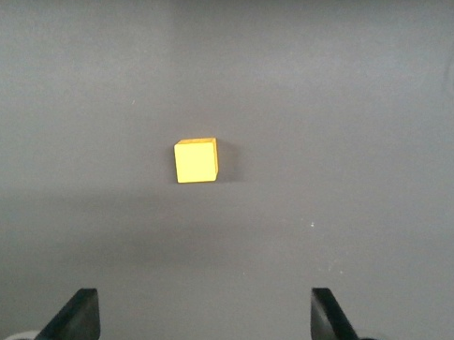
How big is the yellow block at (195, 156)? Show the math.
Physical size ~ 5.6 cm
Edge pixels: (194, 138), (198, 181)
Apparent size = sqrt((198 - 194)**2 + (181 - 138)**2) = 43 px
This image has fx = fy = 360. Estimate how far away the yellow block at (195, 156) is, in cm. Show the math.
Depth = focal length * physical size / apparent size = 360 * 5.6 / 43 = 46.9 cm
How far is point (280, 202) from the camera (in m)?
0.522
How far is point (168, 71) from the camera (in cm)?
49.3
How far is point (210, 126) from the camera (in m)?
0.505
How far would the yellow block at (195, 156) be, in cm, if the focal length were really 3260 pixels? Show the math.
Depth = focal length * physical size / apparent size = 3260 * 5.6 / 43 = 424.6 cm
